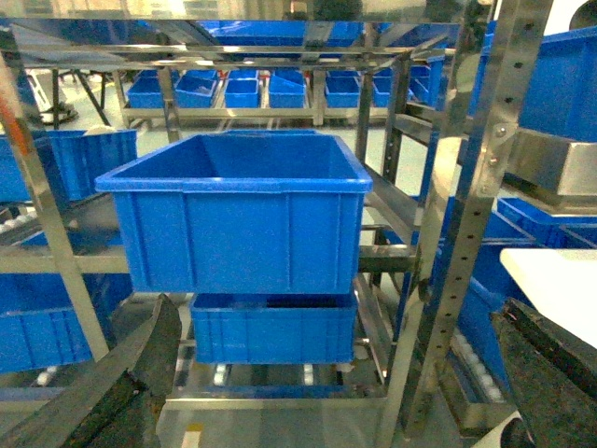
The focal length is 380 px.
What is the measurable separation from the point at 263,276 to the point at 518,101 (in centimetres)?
47.7

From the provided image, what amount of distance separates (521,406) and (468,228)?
67.1cm

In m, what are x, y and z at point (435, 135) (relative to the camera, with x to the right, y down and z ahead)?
(0.208, -0.156, 0.603)

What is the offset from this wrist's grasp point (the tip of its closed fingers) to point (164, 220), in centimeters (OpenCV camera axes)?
(-19.7, -3.8, 40.1)

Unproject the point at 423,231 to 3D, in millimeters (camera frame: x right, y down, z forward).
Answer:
(211, -2, 672)

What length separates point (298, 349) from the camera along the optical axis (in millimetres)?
1000

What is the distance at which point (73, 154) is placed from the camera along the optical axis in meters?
0.953

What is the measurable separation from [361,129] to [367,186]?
87.5 cm

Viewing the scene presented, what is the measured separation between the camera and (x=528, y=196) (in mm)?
596

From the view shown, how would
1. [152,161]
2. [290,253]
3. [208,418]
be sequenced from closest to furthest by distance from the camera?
[290,253] → [152,161] → [208,418]

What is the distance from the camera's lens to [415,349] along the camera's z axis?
96.2 centimetres

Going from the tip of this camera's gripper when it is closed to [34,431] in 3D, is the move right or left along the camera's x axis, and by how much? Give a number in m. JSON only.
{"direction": "left", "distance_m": 0.051}

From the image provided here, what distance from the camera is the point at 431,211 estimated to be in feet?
2.133

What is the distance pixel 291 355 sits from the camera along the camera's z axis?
1.005 metres

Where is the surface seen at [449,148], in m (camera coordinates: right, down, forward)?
(0.226, -0.132, 0.591)

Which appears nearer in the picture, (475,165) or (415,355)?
(475,165)

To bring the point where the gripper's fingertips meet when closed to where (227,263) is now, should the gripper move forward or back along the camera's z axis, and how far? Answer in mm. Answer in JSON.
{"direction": "forward", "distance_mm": 430}

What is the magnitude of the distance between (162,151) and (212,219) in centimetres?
27.9

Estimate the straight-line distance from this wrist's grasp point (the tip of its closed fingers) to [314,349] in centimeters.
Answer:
94.7

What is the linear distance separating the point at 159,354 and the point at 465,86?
581 millimetres

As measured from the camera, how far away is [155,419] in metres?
0.085

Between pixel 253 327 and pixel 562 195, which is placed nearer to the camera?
pixel 562 195

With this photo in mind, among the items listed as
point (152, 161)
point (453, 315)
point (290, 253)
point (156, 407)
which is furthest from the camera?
point (453, 315)

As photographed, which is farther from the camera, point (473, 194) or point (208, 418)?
point (208, 418)

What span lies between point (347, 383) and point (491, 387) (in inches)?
20.37

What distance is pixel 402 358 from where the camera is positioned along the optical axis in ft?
2.817

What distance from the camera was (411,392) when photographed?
1.012 m
